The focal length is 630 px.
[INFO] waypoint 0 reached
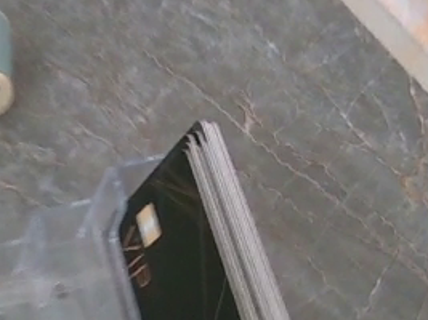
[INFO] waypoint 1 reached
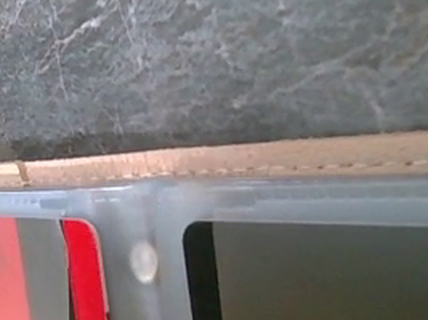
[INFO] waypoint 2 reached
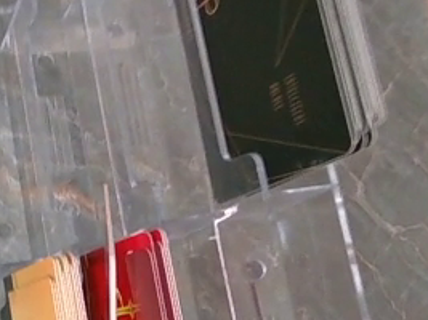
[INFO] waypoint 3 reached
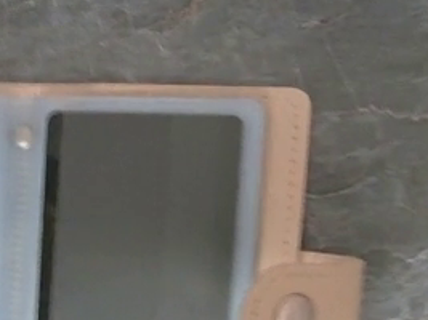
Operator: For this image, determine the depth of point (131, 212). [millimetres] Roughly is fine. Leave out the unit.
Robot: 165
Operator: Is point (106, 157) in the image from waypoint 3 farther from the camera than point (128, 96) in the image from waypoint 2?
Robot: Nope.
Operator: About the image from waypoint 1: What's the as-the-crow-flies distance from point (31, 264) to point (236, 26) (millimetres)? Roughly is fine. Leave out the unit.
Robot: 50
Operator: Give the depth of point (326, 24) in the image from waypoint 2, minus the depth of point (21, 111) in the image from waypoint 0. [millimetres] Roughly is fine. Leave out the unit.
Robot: -124
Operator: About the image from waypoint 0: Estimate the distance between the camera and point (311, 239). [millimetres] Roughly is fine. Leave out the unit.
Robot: 304
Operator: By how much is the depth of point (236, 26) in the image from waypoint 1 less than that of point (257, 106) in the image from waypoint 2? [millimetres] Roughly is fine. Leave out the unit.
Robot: 119
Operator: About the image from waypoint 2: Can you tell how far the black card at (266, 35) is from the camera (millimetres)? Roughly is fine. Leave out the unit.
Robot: 194
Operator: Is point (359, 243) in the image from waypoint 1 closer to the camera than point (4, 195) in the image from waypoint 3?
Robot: Yep.
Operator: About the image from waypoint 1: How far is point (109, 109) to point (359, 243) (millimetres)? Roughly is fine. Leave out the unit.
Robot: 41
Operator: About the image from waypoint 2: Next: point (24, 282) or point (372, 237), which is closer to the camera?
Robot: point (24, 282)
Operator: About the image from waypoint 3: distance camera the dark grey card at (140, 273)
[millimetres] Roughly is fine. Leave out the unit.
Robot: 163
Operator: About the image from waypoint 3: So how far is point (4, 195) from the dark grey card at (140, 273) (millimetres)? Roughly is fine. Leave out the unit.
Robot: 46
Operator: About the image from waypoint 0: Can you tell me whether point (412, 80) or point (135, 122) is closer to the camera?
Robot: point (135, 122)
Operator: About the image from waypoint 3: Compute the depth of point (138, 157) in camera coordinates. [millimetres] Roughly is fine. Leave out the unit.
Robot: 166
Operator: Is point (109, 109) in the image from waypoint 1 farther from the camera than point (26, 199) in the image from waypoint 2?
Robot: Nope.
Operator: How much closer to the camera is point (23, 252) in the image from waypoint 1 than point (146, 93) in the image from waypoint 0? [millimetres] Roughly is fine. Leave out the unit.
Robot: 227
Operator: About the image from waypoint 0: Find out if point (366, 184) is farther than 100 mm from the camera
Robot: Yep.
